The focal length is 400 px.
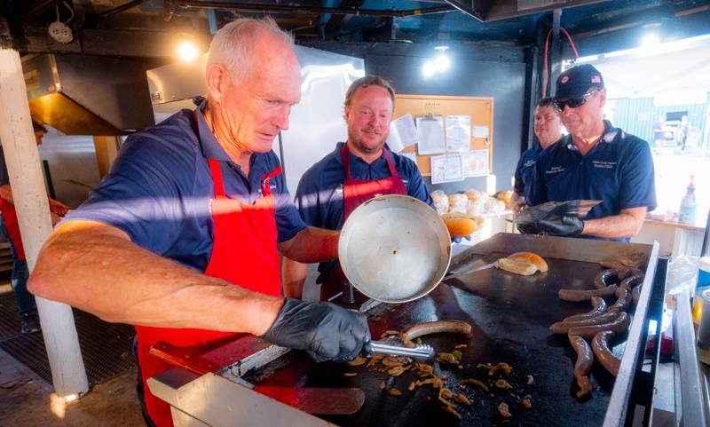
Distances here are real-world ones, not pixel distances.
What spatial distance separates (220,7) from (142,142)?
8.45 ft

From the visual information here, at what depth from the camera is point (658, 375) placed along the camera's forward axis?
7.06 feet

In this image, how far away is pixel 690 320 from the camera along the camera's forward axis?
1.94m

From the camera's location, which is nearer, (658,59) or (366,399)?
(366,399)

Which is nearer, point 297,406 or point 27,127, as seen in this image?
point 297,406

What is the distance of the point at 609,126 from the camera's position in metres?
2.77

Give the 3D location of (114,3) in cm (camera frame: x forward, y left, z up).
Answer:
(365, 217, 190)

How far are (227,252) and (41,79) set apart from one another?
12.2 feet

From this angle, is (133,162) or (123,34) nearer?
(133,162)

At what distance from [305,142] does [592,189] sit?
84.7 inches

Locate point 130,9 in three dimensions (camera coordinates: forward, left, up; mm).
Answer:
(3762, 2098, 1903)

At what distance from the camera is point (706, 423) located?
137 centimetres

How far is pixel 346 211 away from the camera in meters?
2.58

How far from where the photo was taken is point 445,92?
4.68 m

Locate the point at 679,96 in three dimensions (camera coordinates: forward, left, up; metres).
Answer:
(5.11, -4.11, 1.48)

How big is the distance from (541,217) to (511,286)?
2.53ft

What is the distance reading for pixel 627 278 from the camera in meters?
2.02

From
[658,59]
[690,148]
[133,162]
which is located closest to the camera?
[133,162]

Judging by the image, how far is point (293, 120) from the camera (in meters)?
3.23

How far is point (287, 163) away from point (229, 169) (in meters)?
1.69

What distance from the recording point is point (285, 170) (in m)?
3.25

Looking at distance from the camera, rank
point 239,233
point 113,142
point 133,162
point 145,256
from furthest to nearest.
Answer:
point 113,142 > point 239,233 > point 133,162 > point 145,256

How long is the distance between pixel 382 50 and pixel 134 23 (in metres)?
2.48
